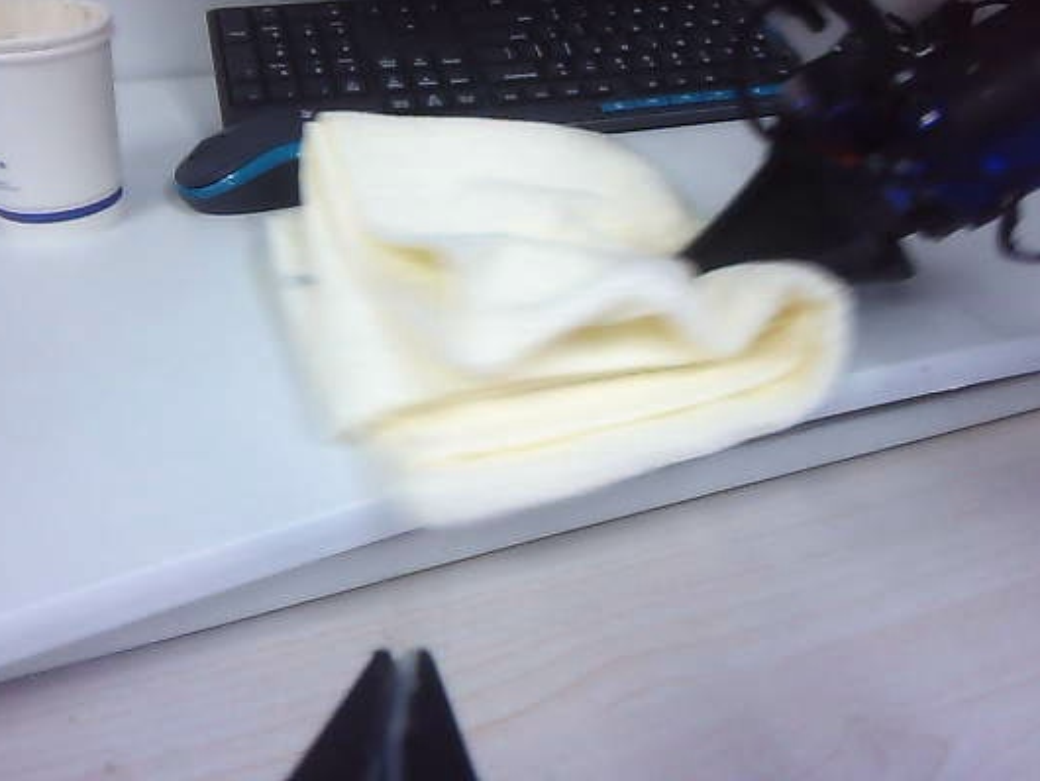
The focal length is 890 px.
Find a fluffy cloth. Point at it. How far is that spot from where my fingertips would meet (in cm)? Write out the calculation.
Where the fingertips would meet: at (406, 669), depth ≈ 9.5 cm
Fluffy cloth: at (501, 324), depth ≈ 29.4 cm
Forward = object depth − fingertip depth = 29.4 − 9.5 = 19.9 cm
Right of the fingertips ≈ 1.2 cm
Down from the fingertips ≈ -3.4 cm
Distance = √(forward² + right² + down²) = √(19.9² + 1.2² + (-3.4)²) = 20.2 cm
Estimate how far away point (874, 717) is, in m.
0.275
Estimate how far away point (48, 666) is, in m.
0.258
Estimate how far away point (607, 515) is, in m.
0.332
